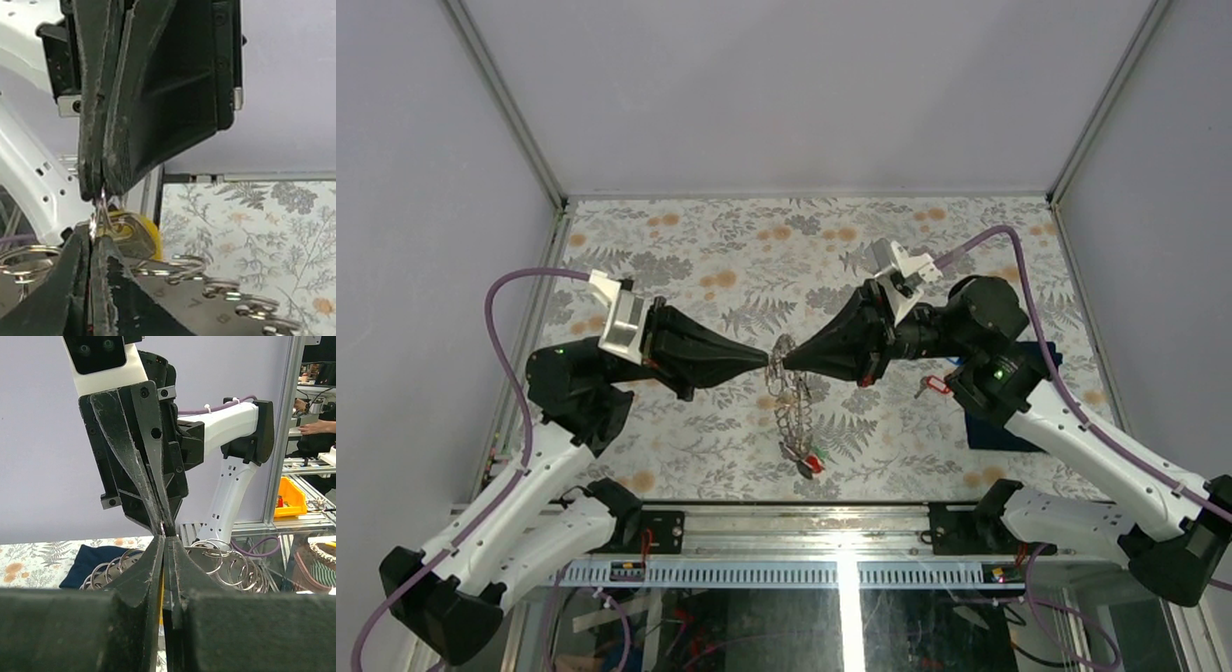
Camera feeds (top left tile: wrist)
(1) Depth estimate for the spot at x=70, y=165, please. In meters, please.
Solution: The depth is 0.863 m.
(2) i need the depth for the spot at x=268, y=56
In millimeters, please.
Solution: I'd say 744 mm.
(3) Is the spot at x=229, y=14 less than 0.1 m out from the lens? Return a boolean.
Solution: false
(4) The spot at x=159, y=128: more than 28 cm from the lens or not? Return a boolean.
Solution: false
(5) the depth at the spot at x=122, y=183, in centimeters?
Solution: The depth is 16.0 cm.
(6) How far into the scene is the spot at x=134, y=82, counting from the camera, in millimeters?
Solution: I'd say 170 mm.
